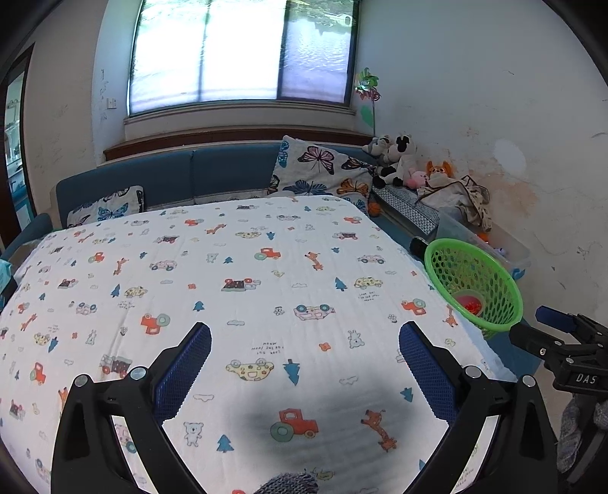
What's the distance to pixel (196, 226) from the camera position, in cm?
46.9
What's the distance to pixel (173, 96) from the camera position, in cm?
140.2
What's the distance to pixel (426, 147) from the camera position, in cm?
117.1
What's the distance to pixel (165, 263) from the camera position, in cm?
35.8
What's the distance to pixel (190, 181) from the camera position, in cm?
115.2
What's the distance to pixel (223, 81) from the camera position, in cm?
147.3
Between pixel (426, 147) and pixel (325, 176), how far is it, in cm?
67.6
